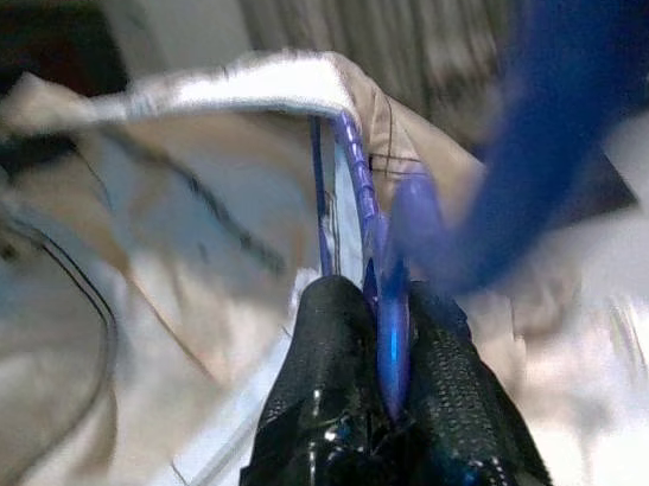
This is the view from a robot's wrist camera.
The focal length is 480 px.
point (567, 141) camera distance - 0.05m
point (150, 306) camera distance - 0.32m
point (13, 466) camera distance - 0.29m
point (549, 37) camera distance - 0.05m
